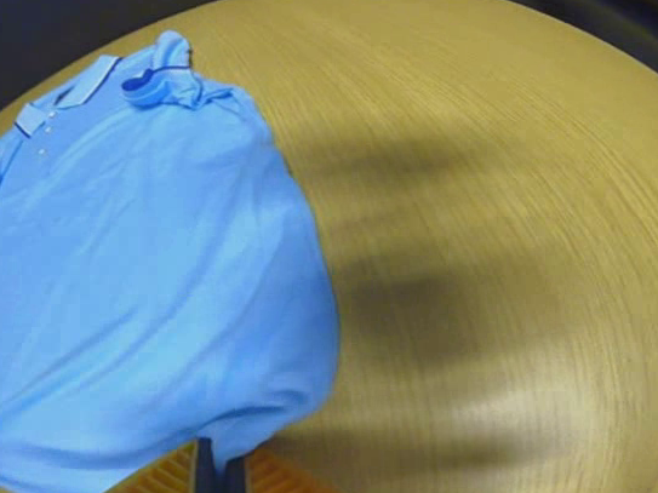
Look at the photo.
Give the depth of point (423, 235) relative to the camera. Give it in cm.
About 18.5 cm
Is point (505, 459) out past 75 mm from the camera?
Yes
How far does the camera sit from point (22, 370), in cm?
About 18.6 cm
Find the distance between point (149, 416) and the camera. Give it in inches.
About 6.3 in
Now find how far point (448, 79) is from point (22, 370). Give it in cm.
About 37.2 cm
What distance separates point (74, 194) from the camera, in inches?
About 10.2 in
